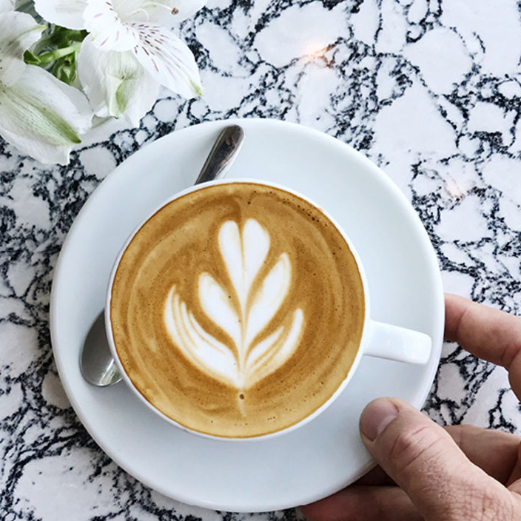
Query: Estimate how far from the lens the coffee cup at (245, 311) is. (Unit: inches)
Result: Roughly 17.2 inches.
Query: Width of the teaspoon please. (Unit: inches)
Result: Roughly 1.0 inches.
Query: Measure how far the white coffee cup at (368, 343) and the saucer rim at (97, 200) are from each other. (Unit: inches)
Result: Roughly 4.7 inches.
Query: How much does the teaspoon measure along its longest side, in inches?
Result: Roughly 4.4 inches.
